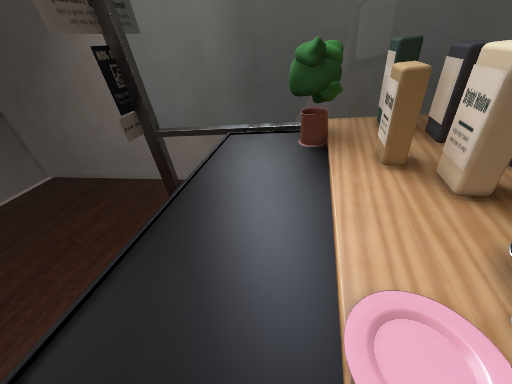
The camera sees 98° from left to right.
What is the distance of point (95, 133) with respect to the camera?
2650 millimetres

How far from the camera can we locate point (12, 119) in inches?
111.31

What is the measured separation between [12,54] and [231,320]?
3.514m

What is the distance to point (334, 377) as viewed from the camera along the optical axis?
0.346 m

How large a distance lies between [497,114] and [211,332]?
2.358ft

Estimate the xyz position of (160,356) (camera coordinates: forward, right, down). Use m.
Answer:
(0.399, -0.170, 0.293)

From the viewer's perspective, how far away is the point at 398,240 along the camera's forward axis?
0.485 metres

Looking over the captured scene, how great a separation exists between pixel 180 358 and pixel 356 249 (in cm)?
39.6

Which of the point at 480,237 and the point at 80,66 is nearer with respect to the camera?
the point at 480,237

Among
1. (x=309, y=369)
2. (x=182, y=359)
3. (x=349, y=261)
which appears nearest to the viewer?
(x=309, y=369)

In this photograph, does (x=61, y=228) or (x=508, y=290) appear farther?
(x=61, y=228)

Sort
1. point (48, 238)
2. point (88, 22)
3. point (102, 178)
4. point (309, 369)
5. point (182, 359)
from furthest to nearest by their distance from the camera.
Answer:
point (102, 178), point (48, 238), point (88, 22), point (182, 359), point (309, 369)

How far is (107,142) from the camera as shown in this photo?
2687mm

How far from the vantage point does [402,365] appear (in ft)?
0.999

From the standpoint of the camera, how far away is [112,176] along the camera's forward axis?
3005 millimetres

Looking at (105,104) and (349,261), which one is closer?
(349,261)

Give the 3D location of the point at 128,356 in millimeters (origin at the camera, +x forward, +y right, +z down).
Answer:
(405, -231, 298)

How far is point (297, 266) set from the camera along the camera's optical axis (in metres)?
0.520

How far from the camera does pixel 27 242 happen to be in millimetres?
2090

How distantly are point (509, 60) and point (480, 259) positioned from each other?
0.380 metres

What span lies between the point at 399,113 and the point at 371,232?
1.227 ft

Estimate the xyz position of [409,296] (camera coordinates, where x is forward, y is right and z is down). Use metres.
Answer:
(0.369, 0.253, 0.172)

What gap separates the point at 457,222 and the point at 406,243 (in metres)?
0.145
